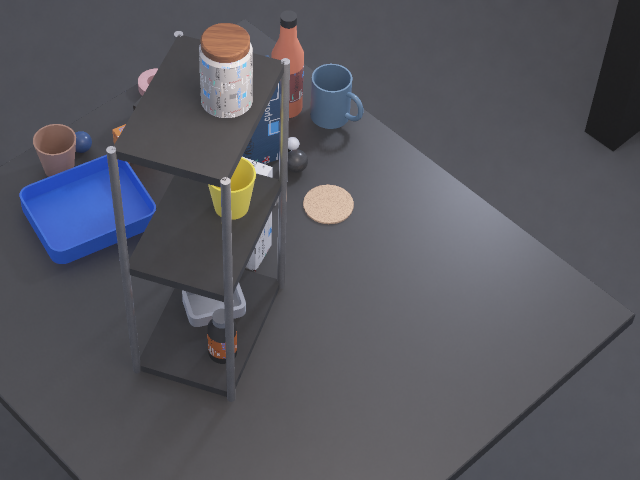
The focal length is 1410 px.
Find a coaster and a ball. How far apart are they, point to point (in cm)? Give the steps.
Coaster: pixel (328, 204), depth ~ 255.0 cm
Ball: pixel (297, 161), depth ~ 257.0 cm
Gap across the image ~ 9.7 cm
Depth gap = 257.0 - 255.0 = 2.0 cm
Total distance = sqrt(gap across the image**2 + depth gap**2) = sqrt(9.7**2 + 2.0**2) = 9.9 cm
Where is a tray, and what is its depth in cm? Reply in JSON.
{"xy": [84, 209], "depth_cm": 252.5}
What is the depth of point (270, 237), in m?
2.468
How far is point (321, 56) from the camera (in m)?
3.917
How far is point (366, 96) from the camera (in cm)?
382.5
